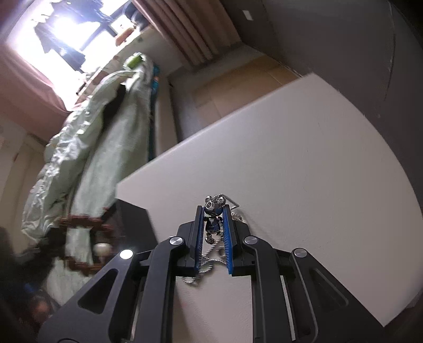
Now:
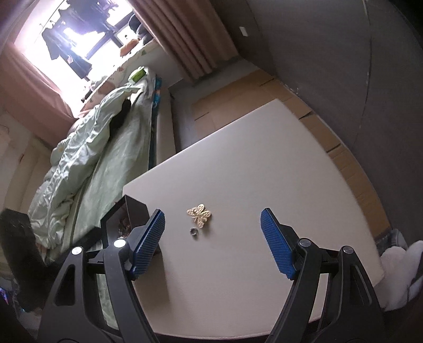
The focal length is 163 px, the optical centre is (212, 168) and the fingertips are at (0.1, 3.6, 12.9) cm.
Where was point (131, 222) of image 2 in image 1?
[126, 233]
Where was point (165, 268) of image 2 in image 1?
[180, 297]
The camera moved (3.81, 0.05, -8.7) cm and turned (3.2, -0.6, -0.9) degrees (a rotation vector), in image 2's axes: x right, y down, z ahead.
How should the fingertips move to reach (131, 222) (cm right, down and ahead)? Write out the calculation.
In image 1: (126, 233)
Lens distortion: too large to triangulate
Estimated depth ≈ 24.4 cm
Right of the camera ≈ -13.8 cm
Down from the camera ≈ 9.3 cm
From the fingertips = (right, down, depth) - fingertips = (-13.8, 9.3, 24.4) - (0.1, 3.6, 12.9) = (-13.9, 5.7, 11.5) cm
Would closing now pinch that exact spot? no
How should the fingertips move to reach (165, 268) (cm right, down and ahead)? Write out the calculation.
In image 1: (180, 297)
Lens distortion: too large to triangulate
Estimated depth ≈ 23.4 cm
Right of the camera ≈ -8.0 cm
Down from the camera ≈ 17.2 cm
From the fingertips = (right, down, depth) - fingertips = (-8.0, 17.2, 23.4) - (0.1, 3.6, 12.9) = (-8.1, 13.6, 10.5) cm
Would closing now pinch that exact spot? no
